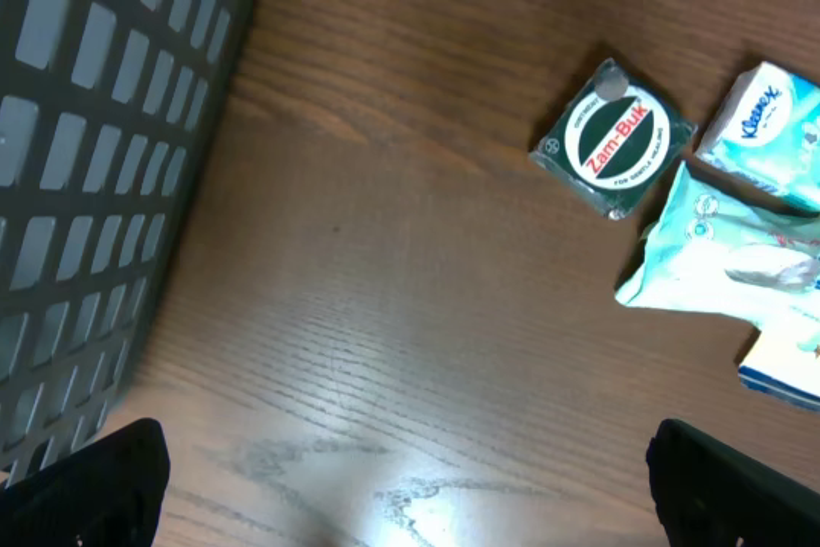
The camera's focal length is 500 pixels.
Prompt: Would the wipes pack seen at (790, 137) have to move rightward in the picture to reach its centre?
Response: no

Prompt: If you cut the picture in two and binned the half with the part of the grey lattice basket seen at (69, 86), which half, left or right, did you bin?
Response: left

